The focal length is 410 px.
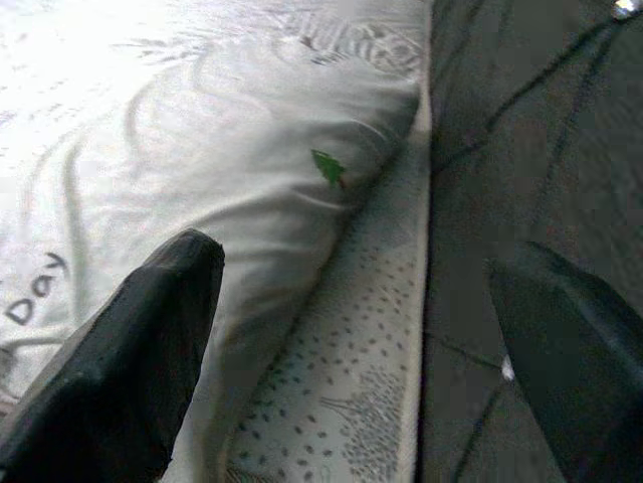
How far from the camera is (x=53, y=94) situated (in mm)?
704

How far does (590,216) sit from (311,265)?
25.7cm

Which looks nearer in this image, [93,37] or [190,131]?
[190,131]

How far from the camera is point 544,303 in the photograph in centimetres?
7.9

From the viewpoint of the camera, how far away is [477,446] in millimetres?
298

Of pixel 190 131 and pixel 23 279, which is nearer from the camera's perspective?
pixel 23 279

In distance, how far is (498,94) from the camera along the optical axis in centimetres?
42.4

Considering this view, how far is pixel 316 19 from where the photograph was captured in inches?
41.48

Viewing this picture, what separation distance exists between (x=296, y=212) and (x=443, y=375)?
211mm

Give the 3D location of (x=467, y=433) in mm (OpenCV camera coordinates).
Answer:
(112, 150, 319)

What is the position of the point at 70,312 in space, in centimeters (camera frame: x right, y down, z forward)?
(-19.2, 5.5, 31.1)

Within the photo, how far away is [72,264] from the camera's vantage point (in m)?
0.324

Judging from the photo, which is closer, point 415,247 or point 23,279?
point 23,279

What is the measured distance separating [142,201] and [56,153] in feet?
0.394

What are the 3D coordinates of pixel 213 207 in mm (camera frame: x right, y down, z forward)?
(-97, -28, 363)

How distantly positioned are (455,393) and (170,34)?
0.926 meters

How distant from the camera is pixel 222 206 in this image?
14.40 inches

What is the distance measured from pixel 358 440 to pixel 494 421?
15.6cm

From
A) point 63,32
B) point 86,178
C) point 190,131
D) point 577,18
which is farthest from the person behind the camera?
point 63,32

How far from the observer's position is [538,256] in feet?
0.288

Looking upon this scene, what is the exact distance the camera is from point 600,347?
6.5 cm

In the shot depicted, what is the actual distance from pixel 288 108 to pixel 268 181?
11.9 cm

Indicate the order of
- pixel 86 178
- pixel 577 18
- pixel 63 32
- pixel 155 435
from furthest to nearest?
pixel 63 32, pixel 86 178, pixel 577 18, pixel 155 435
